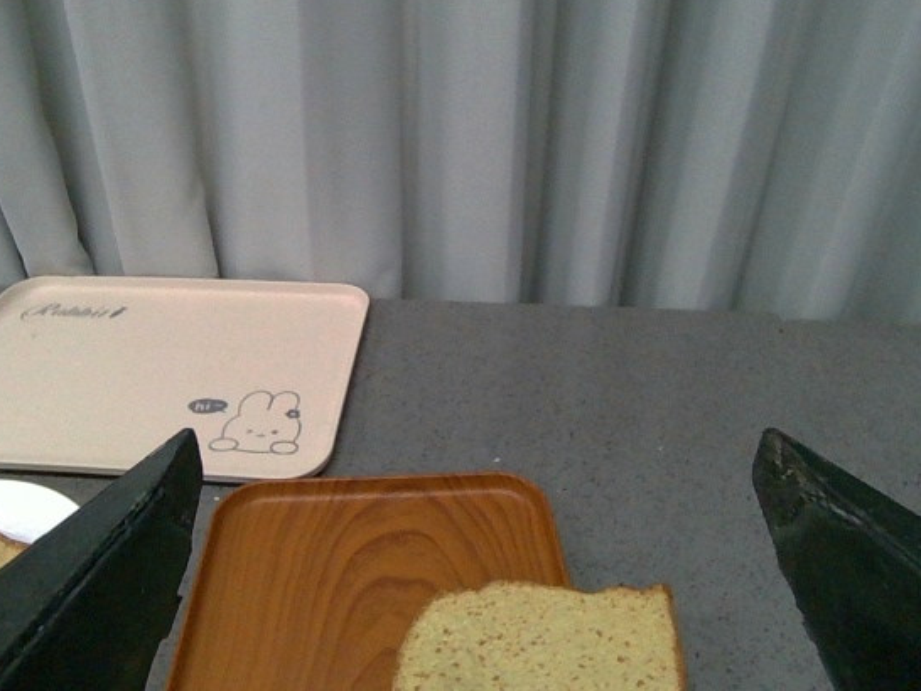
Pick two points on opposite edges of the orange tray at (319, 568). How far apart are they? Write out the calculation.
Real span ≈ 22.2 cm
Opposite edges: (195, 589), (567, 577)
Span in pixels = √((567 - 195)² + (589 - 577)²) = 372 px
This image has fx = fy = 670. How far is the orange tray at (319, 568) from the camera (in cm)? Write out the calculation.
Distance from the camera = focal length · real span / span in pixels = 670 · 22.2 / 372 = 40.0 cm
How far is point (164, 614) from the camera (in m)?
0.09
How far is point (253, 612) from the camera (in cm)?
38.8
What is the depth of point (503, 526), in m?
0.44
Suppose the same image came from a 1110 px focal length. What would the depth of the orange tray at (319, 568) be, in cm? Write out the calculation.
Distance from the camera = focal length · real span / span in pixels = 1110 · 22.2 / 372 = 66.2 cm
